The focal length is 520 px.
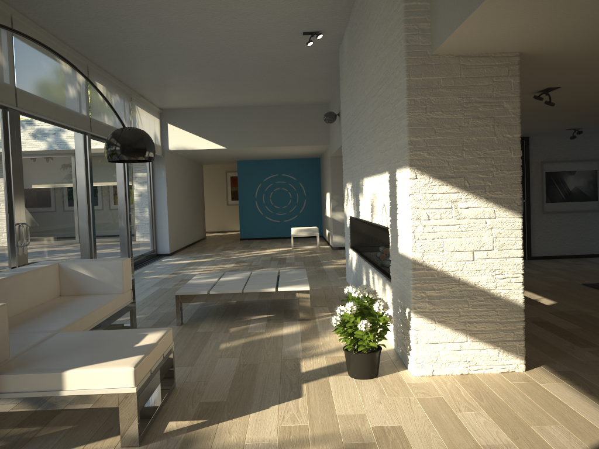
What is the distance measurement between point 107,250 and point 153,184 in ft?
10.4

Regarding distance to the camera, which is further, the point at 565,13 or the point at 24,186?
the point at 24,186

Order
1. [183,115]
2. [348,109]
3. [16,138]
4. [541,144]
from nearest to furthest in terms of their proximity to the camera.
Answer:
1. [16,138]
2. [348,109]
3. [541,144]
4. [183,115]

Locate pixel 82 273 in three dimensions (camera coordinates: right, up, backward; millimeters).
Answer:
(-1815, -470, -4343)

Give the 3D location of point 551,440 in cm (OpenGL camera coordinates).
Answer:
(113, -100, -232)

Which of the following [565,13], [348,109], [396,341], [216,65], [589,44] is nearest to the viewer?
[565,13]

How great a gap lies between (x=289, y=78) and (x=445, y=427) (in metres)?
6.79

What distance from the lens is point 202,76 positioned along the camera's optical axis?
26.3 feet

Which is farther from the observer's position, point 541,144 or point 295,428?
point 541,144

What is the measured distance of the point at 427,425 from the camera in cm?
251

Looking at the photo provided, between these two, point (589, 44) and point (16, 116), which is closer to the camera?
point (589, 44)

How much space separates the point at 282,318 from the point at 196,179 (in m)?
10.1

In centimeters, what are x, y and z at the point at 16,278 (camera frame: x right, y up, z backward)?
(-200, -43, -366)

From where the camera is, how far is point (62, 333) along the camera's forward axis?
307 centimetres

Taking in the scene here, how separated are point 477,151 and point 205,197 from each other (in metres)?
15.5

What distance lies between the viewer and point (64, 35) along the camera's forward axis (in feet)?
19.3

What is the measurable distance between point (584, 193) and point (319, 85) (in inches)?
183

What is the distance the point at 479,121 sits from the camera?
313 centimetres

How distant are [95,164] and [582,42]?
6.38 meters

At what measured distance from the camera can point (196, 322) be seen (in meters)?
4.82

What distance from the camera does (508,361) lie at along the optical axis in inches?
126

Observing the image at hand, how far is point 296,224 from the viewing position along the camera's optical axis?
1430 cm

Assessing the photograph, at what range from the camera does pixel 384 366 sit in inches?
133
